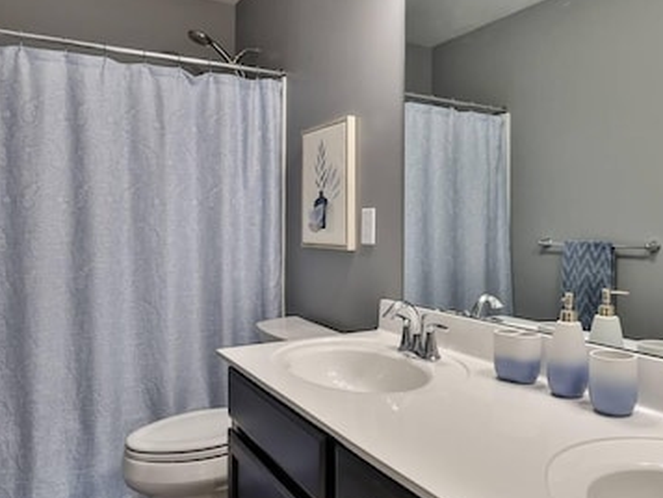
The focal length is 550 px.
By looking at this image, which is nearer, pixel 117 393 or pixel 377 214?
pixel 377 214

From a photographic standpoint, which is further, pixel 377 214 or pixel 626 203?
pixel 377 214

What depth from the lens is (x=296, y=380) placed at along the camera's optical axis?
1293mm

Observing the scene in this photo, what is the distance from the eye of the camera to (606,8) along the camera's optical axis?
1148mm

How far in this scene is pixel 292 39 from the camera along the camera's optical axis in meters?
2.44

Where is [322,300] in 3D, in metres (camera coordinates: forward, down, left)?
(2.26, 0.21, 0.03)

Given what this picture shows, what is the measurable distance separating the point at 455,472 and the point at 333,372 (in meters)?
0.83

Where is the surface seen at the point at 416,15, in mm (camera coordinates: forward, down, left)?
(1664, -716, -265)

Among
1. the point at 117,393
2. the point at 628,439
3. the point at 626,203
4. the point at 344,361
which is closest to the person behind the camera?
the point at 628,439

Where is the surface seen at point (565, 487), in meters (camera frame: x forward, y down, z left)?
(0.73, 0.32, -0.32)

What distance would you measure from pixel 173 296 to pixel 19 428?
0.72 m

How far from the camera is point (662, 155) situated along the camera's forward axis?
3.44ft

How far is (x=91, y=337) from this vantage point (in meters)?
2.24

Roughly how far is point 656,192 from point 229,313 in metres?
1.83

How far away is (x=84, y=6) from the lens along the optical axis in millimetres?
2719

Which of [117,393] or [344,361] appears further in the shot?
[117,393]

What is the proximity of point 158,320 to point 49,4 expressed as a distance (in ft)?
5.26

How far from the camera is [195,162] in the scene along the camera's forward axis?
2.41 metres

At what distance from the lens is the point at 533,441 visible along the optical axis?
88cm

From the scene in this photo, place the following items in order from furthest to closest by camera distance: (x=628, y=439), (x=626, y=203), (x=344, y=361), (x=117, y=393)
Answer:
(x=117, y=393) > (x=344, y=361) > (x=626, y=203) > (x=628, y=439)

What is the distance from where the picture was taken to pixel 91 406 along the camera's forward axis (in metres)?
2.25

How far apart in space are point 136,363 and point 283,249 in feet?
2.57

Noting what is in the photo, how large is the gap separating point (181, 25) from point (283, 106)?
0.86m
